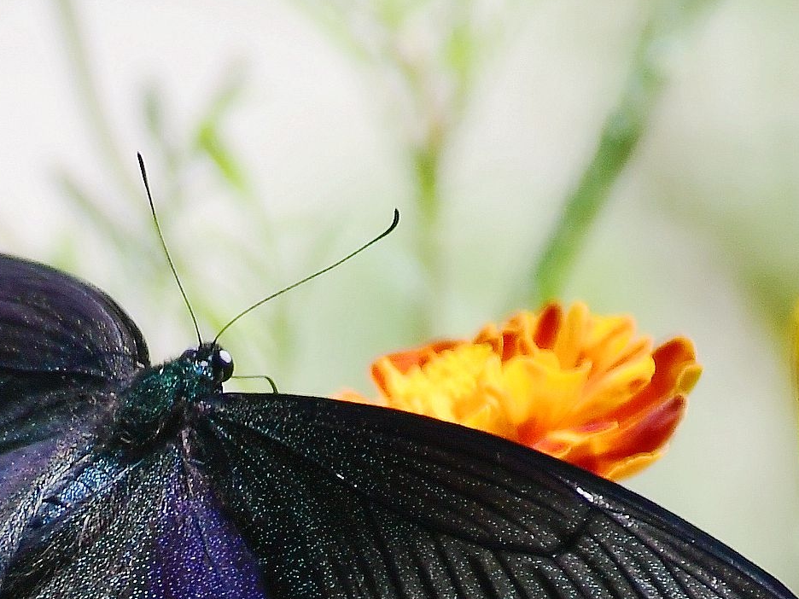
What's the distance from my viewpoint to the black butterfly seen at (x=208, y=584)? Report lengths in mm. Number only. 203
